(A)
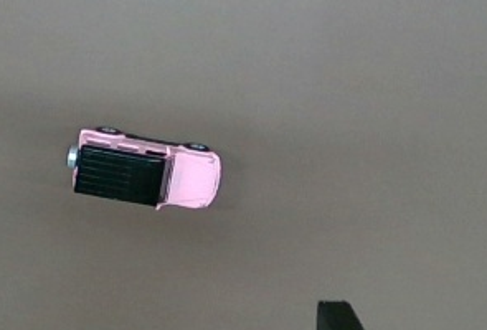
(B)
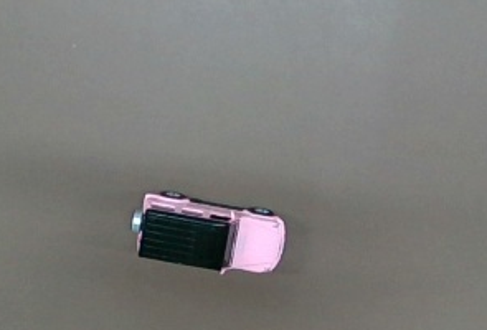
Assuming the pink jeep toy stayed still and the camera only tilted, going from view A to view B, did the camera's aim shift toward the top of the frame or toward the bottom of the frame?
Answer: toward the top of the frame
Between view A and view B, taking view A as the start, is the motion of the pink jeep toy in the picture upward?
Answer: no
